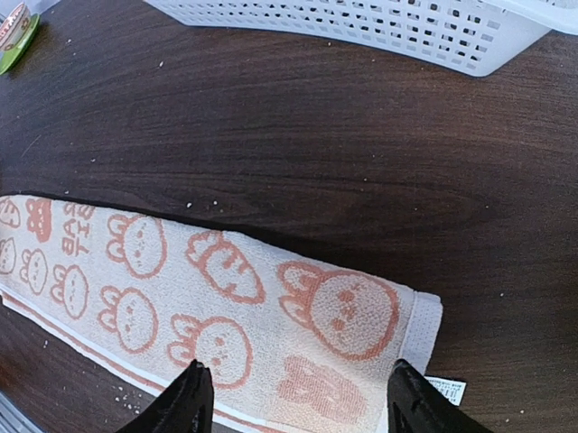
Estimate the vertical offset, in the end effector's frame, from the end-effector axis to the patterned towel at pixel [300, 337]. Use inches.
down by 1.4 inches

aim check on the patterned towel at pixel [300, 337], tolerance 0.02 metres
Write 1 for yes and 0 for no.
0

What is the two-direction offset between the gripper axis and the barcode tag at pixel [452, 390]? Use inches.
right by 3.7 inches and down by 2.7 inches

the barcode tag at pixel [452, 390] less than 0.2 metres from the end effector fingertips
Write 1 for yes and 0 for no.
1

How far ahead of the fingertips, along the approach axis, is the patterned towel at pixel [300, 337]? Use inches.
2.1 inches

